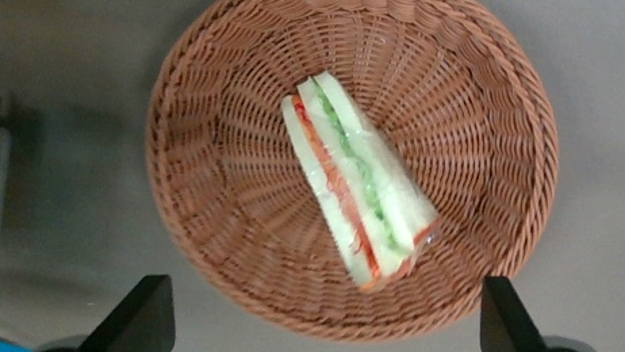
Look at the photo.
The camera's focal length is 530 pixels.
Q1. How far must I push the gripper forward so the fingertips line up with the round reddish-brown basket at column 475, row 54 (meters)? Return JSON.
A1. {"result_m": 0.210}

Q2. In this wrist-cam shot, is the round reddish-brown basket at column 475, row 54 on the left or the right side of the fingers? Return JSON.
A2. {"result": "right"}

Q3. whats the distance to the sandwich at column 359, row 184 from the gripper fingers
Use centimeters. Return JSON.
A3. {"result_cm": 16.5}

